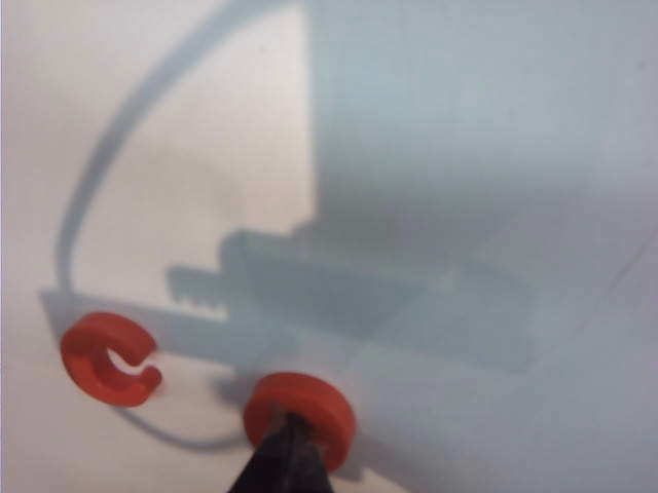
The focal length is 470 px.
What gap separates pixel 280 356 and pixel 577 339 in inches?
2.07

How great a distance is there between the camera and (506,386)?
8.4 centimetres

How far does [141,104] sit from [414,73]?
0.04 m

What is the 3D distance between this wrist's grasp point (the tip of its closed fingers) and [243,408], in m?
0.01

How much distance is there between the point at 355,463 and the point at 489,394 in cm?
3.5

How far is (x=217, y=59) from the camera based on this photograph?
0.07 m

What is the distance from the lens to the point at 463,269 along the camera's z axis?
7.5 centimetres

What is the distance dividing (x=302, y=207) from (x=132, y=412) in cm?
7.2

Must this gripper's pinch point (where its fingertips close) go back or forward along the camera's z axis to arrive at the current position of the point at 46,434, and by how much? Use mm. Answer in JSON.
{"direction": "forward", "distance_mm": 29}

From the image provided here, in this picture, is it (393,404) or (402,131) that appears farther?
(393,404)

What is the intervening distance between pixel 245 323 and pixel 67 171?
4.2cm

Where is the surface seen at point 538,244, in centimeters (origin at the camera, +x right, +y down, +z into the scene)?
(3.1, 0.0, 7.0)

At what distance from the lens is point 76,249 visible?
9.1 centimetres

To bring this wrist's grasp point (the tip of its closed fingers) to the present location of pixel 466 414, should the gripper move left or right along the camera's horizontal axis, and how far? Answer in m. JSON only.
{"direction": "right", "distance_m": 0.034}

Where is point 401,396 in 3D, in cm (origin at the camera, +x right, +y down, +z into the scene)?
(1.3, 2.9, 9.1)

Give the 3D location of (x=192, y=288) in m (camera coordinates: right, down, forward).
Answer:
(-0.027, 0.008, 0.089)

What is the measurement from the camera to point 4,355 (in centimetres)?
11.2

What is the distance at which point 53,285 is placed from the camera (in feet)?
0.32

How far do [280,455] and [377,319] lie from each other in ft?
0.10

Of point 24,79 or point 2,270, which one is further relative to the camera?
point 2,270

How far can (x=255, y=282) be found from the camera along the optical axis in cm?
8.5

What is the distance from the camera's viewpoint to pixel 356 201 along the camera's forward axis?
0.07 metres

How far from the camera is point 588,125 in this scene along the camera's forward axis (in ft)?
0.20

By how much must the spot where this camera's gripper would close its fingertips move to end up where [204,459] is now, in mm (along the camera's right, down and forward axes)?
(-23, 15, 19)

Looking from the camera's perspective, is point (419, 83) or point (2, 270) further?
point (2, 270)
